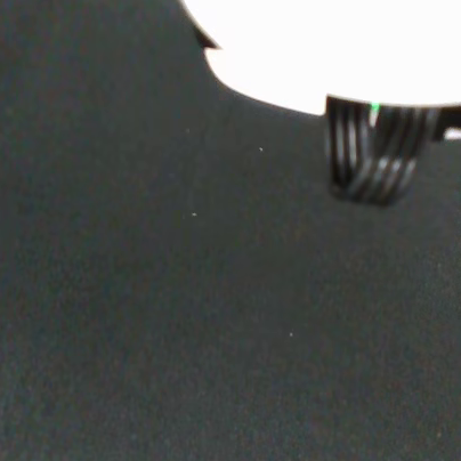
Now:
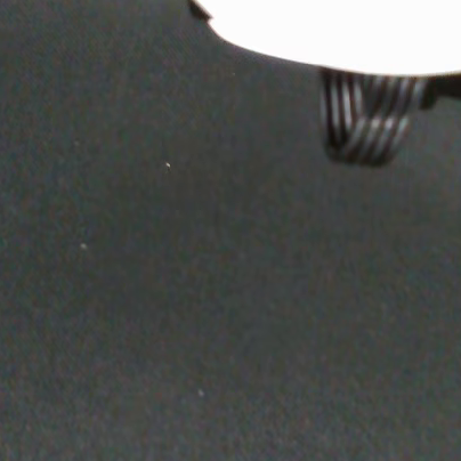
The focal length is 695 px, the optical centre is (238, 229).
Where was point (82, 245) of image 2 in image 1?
[193, 214]
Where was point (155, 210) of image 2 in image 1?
[252, 184]
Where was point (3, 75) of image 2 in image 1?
[127, 77]
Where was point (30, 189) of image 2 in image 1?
[150, 168]
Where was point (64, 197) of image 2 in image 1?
[177, 175]
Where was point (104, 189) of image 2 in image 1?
[210, 168]
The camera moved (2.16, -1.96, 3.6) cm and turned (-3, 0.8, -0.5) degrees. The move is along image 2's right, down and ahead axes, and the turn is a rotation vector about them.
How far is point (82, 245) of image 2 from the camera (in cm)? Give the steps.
In image 1: (193, 214)
Lens distortion: small
With the camera's turn undone = (193, 214) rotated by (3, -0.8, 0.5) degrees = (183, 177)
Shift in x = 183 − 82 = 101 px
Pixels from centre = 183 − 238 = -55 px
Depth = (focal length × move right − pixels from centre × move ahead) ÷ shift = (695 × 2.16 − (-55) × 3.6) ÷ 101 = (1501.2 − (-198)) ÷ 101 = 1699.2 ÷ 101 = 16.8 cm
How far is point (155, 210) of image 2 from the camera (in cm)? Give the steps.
In image 1: (252, 184)
Lens distortion: small
With the camera's turn undone = (252, 184) rotated by (3, -0.8, 0.5) degrees = (243, 147)
Shift in x = 243 − 155 = 88 px
Pixels from centre = 243 − 238 = 5 px
Depth = (focal length × move right − pixels from centre × move ahead) ÷ shift = (695 × 2.16 − 5 × 3.6) ÷ 88 = (1501.2 − 18) ÷ 88 = 1483.2 ÷ 88 = 16.9 cm
